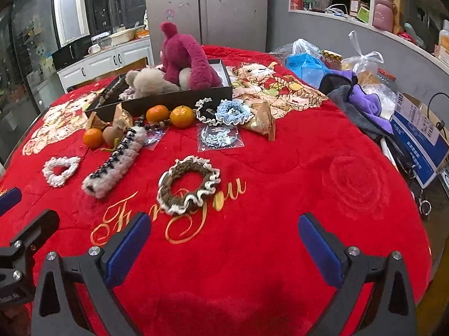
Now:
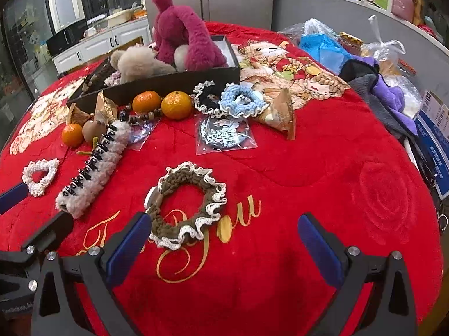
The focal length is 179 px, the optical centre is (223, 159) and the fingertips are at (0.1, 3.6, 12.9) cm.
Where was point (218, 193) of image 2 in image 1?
[214, 175]
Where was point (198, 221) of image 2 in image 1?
[199, 192]
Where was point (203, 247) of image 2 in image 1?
[202, 214]
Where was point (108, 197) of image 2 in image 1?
[127, 183]
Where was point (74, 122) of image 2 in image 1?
[94, 127]
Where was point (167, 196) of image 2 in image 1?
[175, 179]
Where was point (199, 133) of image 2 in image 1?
[199, 137]
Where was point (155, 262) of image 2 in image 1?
[165, 226]
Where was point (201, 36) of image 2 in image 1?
[202, 62]
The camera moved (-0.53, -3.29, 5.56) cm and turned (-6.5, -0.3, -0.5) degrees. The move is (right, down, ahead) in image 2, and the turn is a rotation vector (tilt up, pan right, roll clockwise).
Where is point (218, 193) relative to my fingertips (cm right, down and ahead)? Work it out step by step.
Match in image 1: (214, 175)
Lens distortion: small
Corrected for the turn = (214, 175) rotated by (6.5, 0.3, 0.5) degrees = (215, 155)
Disparity in y = 155 - 193 = -38 px
Pixels from centre = 155 - 159 = -4 px
Depth = (focal length × move down - pixels from centre × move ahead) / disparity = (179 × (-3.29) - (-4) × 5.56) / (-38) = (-588.91 - (-22.24)) / (-38) = -566.67 / (-38) = 14.9 cm
Right of the camera = (x - centre x) × depth / focal length = (218 - 223) × 14.9 / 179 = -0.4 cm
Down from the camera = (y - centre y) × depth / focal length = (193 - 159) × 14.9 / 179 = 2.8 cm
From the fingertips = (right, down, depth) - fingertips = (-0.4, 2.8, 14.9) - (0.1, 3.6, 12.9) = (-0.5, -0.8, 2.0) cm
Would the fingertips close on that exact spot? no
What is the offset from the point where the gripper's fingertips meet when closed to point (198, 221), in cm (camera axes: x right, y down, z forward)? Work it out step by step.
Match in image 1: (199, 192)
Lens distortion: small
Corrected for the turn = (199, 192) rotated by (6.5, 0.3, 0.5) degrees = (200, 171)
Disparity in y = 171 - 221 = -50 px
Pixels from centre = 171 - 159 = 12 px
Depth = (focal length × move down - pixels from centre × move ahead) / disparity = (179 × (-3.29) - 12 × 5.56) / (-50) = (-588.91 - 66.72) / (-50) = -655.63 / (-50) = 13.1 cm
Right of the camera ≈ -1.9 cm
Down from the camera ≈ 4.8 cm
From the fingertips = (right, down, depth) - fingertips = (-1.9, 4.8, 13.1) - (0.1, 3.6, 12.9) = (-2.0, 1.2, 0.2) cm
Would the fingertips close on that exact spot? maybe
